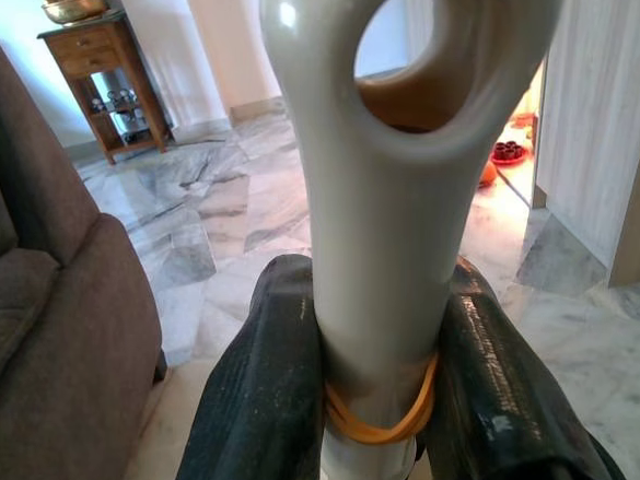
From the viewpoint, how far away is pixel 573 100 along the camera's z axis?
1.08m

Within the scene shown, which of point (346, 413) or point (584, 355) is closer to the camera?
point (346, 413)

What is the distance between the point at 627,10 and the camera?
0.84 m

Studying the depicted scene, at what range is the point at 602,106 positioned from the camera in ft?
3.19

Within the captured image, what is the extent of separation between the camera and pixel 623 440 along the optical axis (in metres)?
0.80

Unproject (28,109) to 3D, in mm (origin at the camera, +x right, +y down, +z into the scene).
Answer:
(-550, -247, 865)

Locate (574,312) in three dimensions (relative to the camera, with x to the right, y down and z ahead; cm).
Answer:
(61.2, 17.3, 104.3)

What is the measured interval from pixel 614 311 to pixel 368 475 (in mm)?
1160

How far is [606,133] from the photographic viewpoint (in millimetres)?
974

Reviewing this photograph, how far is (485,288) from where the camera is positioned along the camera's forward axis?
7.5cm

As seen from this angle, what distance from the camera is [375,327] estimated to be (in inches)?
2.50

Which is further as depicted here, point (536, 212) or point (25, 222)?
point (536, 212)

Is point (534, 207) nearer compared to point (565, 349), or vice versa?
point (565, 349)

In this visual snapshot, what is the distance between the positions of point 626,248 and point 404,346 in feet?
3.85

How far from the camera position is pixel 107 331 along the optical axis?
0.85 metres

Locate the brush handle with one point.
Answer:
(385, 202)

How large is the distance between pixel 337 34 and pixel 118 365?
3.044 feet

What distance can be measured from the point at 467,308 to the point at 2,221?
37.15 inches
